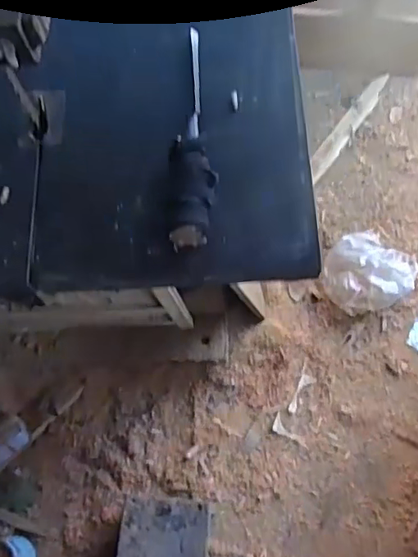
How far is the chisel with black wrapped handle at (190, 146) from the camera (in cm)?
58.3
